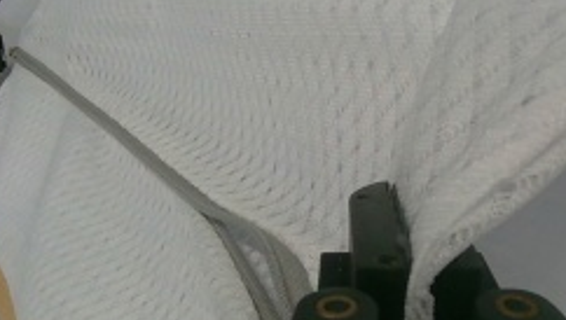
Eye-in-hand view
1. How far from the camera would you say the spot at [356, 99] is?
The estimated depth of the spot at [356, 99] from the camera is 0.169 metres.
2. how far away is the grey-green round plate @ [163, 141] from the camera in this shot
I can't tell, because I don't see any grey-green round plate.
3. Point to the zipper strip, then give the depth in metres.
[139, 155], 0.232 metres
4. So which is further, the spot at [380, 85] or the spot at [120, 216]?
Comparing how far the spot at [380, 85] and the spot at [120, 216] are from the camera, the farther is the spot at [120, 216].
